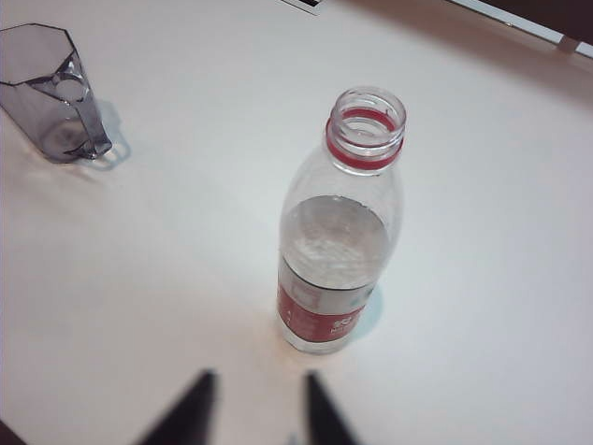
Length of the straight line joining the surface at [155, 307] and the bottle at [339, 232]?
20.5 cm.

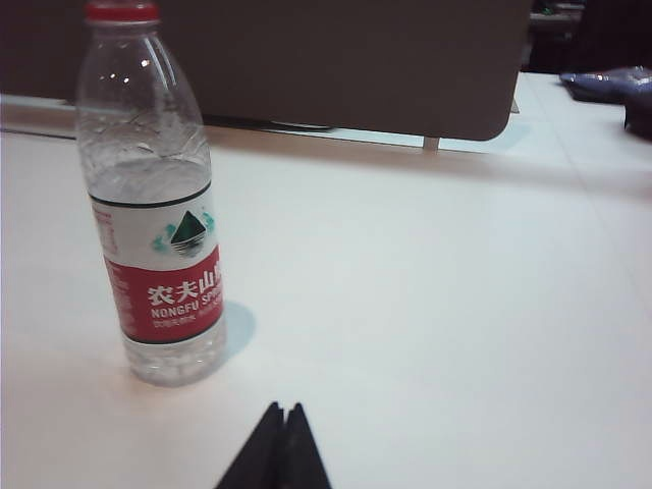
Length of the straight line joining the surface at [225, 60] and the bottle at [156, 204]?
54.2 cm.

